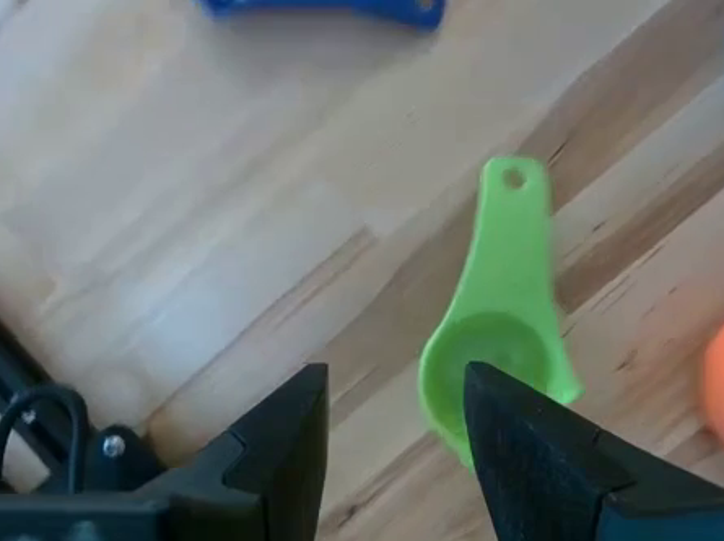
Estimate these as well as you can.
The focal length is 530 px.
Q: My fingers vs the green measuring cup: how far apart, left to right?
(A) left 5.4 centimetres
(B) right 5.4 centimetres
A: B
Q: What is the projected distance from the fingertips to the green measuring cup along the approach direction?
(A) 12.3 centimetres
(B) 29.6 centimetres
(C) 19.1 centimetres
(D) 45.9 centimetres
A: A
